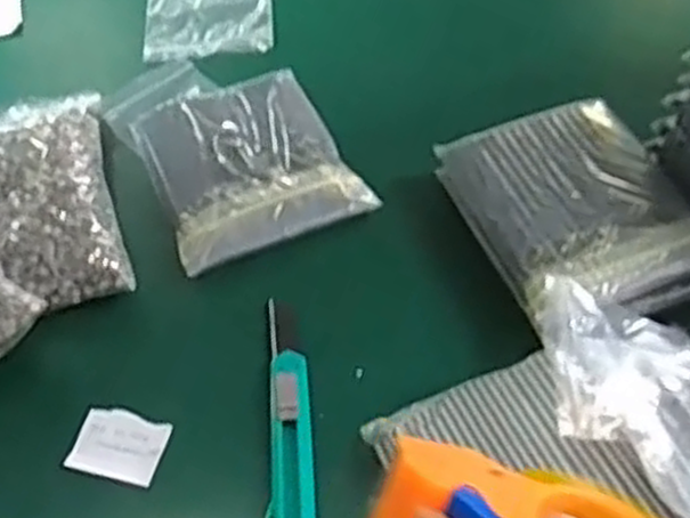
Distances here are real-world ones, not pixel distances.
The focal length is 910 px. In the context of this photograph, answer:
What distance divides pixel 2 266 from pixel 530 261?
371 millimetres

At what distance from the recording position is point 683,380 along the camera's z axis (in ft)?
1.645

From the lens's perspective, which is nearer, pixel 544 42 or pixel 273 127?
pixel 273 127

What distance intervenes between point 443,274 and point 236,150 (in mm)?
199

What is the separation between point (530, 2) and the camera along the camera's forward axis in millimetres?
1143

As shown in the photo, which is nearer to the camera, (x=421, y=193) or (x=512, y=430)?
(x=512, y=430)

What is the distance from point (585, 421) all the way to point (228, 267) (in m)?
0.295

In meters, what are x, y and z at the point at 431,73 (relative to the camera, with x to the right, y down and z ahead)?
(0.088, -0.187, 0.915)

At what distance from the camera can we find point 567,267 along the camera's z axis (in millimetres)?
598

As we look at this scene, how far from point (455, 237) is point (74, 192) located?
292mm

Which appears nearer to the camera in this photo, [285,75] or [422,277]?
[422,277]

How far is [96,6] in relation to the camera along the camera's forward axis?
92.8 centimetres

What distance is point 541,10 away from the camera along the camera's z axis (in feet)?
3.719

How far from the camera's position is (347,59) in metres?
0.879

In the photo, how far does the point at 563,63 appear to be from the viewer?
1.063 m

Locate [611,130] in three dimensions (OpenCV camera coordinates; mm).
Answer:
(210, -101, 708)

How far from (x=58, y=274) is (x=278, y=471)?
223mm

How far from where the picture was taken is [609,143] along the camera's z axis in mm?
694

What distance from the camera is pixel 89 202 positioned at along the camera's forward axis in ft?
2.270

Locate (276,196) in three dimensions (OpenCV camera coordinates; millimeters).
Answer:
(-53, -48, 700)

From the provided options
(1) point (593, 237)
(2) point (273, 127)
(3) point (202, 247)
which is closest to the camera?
(1) point (593, 237)

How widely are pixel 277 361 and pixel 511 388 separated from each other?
0.517 ft

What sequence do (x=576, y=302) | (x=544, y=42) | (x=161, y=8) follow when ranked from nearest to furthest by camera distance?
(x=576, y=302) < (x=161, y=8) < (x=544, y=42)
